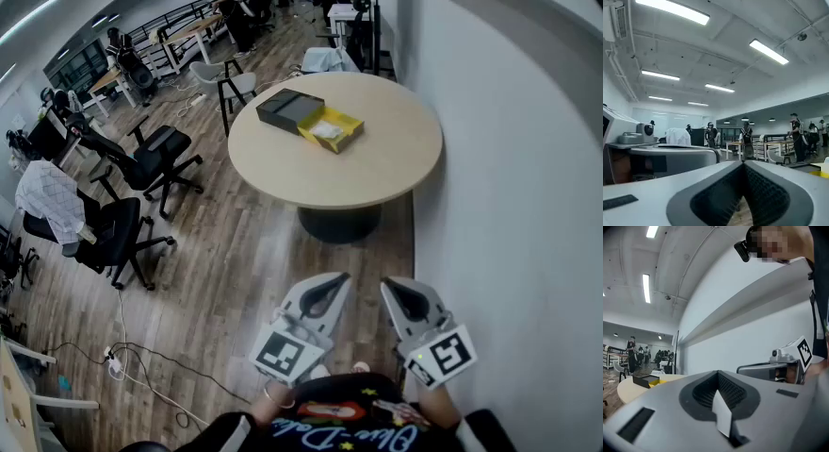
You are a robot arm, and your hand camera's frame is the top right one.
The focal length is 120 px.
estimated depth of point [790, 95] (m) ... 3.46
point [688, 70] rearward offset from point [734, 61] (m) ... 0.99
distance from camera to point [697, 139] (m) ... 3.14
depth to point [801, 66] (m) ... 3.05
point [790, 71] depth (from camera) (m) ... 3.40
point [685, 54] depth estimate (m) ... 3.53
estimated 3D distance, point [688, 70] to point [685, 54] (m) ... 1.00
